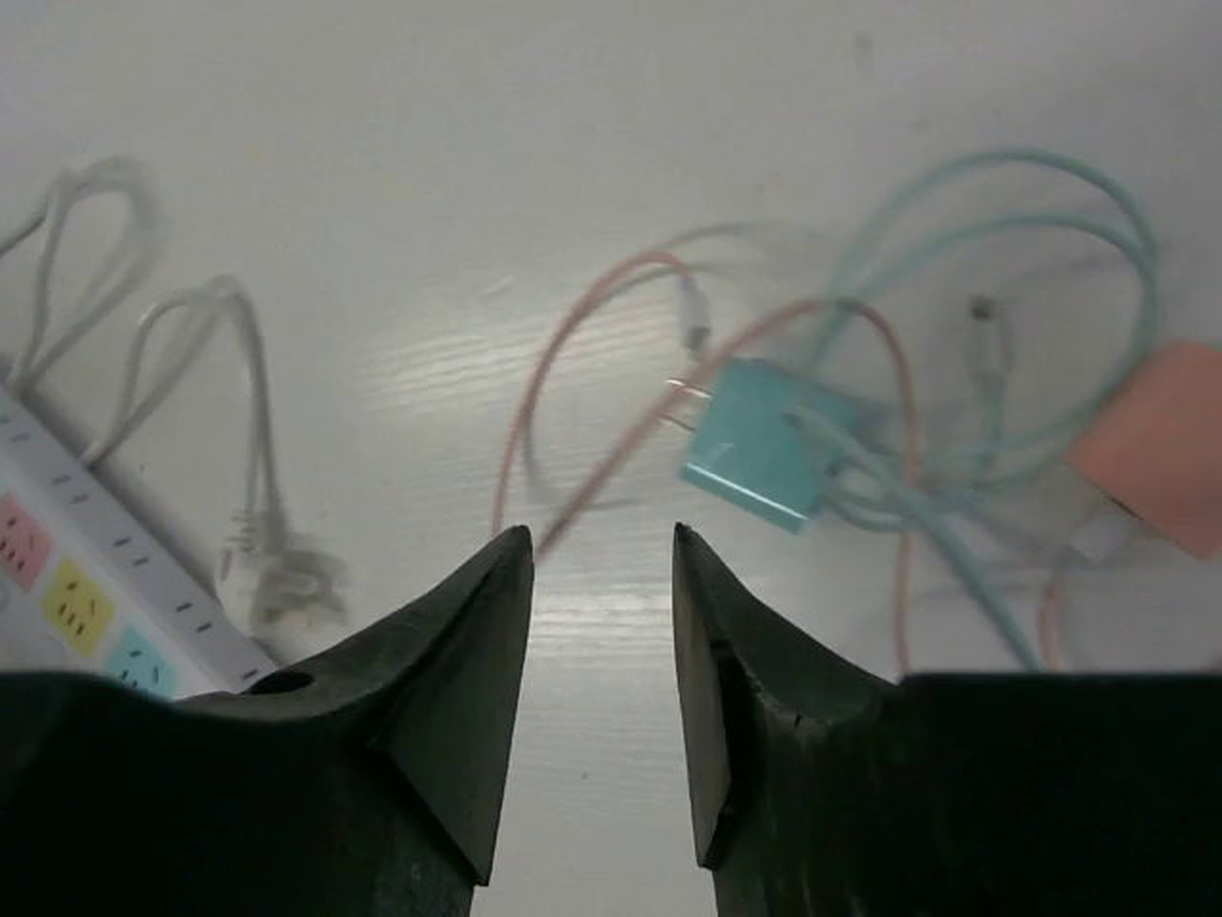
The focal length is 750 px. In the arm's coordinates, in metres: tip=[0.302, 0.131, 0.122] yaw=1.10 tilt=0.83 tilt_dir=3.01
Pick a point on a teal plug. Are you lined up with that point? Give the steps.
Teal plug: at (764, 444)
Where the gripper would land if it went straight down: (714, 484)
Offset right in the image ≈ 0.016 m
Offset up in the image ≈ 0.014 m
Image right, in the arm's axes = (cos(yaw), sin(yaw)) = (cos(1.10), sin(1.10)) = (0.454, 0.891)
Image up, in the arm's axes = (-sin(yaw), cos(yaw)) = (-0.891, 0.454)
Move = offset right * image right + offset up * image up = 0.016 * (0.454, 0.891) + 0.014 * (-0.891, 0.454) = (-0.005, 0.021) m
Goal = tip + move = (0.302, 0.131) + (-0.005, 0.021) = (0.297, 0.152) m
Distance to move = sqrt((-0.005)^2 + 0.021^2) = 0.022 m
Lined up (within 0.02 m)? 0.022 >= 0.02, so no
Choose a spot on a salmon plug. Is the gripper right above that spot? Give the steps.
Salmon plug: at (1156, 449)
Where the gripper would land if it went straight down: (714, 484)
Offset right in the image ≈ 0.118 m
Offset up in the image ≈ 0.015 m
Image right, in the arm's axes = (cos(yaw), sin(yaw)) = (cos(1.10), sin(1.10)) = (0.454, 0.891)
Image up, in the arm's axes = (-sin(yaw), cos(yaw)) = (-0.891, 0.454)
Move = offset right * image right + offset up * image up = 0.118 * (0.454, 0.891) + 0.015 * (-0.891, 0.454) = (0.040, 0.112) m
Goal = tip + move = (0.302, 0.131) + (0.040, 0.112) = (0.342, 0.243) m
Distance to move = sqrt(0.040^2 + 0.112^2) = 0.119 m
Lined up (within 0.02 m)? 0.119 >= 0.02, so no
